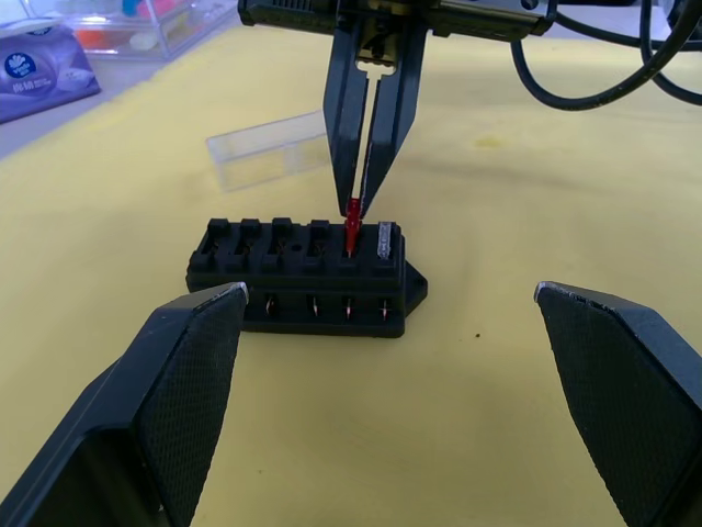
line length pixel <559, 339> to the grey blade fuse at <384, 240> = 9 cm
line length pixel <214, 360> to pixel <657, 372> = 7 cm
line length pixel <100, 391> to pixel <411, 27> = 16 cm
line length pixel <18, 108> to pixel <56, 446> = 48 cm
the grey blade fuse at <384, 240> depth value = 17 cm
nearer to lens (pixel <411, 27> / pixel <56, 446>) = pixel <56, 446>
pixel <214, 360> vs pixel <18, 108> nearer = pixel <214, 360>
